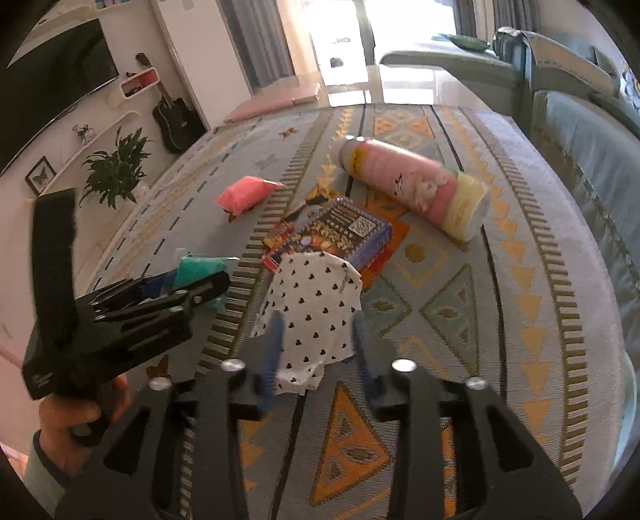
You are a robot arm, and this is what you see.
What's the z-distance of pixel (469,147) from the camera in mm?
266mm or so.
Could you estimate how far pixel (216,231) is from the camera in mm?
Somewhere near 260mm.
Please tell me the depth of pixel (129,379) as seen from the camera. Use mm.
That's 163mm.
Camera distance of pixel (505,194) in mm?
About 202mm.
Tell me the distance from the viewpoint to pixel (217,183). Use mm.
It's 331mm away.
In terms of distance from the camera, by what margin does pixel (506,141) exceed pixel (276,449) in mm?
About 148mm.
